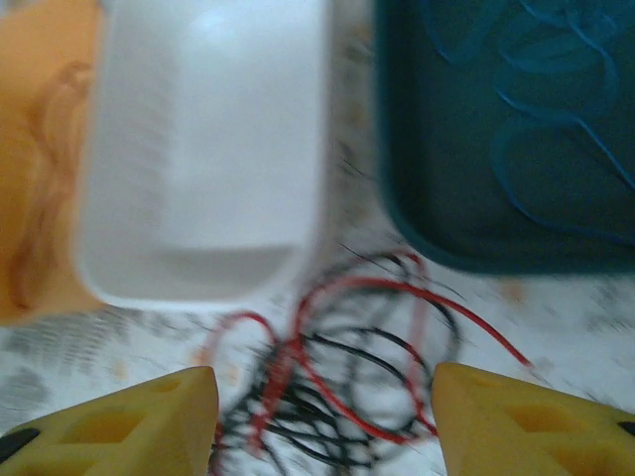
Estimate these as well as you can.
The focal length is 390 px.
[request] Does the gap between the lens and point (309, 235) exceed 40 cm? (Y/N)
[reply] N
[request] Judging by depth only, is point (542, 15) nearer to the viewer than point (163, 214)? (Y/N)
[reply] Y
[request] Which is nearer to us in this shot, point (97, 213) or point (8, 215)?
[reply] point (97, 213)
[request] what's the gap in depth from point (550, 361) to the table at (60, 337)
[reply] about 12.3 cm
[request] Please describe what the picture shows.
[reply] The picture shows a blurry close view of a patterned surface holding a white container, a dark teal container with blue strands inside, an orange object and a tangle of red and black cables, with two yellow gripper fingers at the bottom edge.
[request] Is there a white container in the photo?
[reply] Yes, there is a white container in the photo.
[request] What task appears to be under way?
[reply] Sorting cables into containers by colour, apparently.
